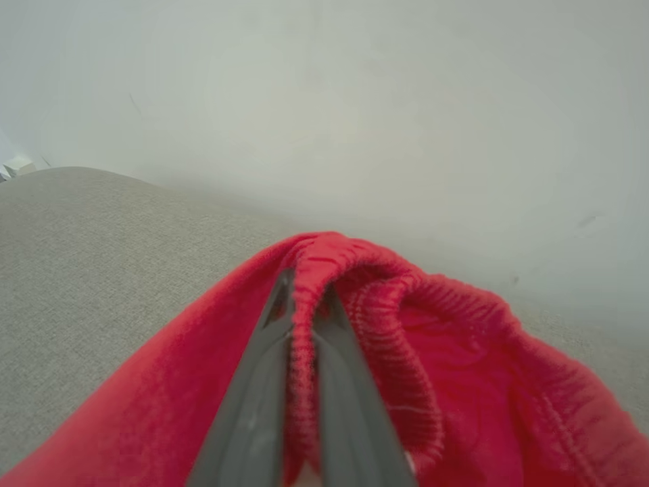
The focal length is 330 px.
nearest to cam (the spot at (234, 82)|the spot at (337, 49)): spot at (337, 49)
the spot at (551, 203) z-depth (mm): 266
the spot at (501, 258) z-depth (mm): 307
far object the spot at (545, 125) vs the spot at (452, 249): spot at (452, 249)
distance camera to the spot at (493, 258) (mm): 310
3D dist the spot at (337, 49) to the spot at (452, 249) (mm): 205
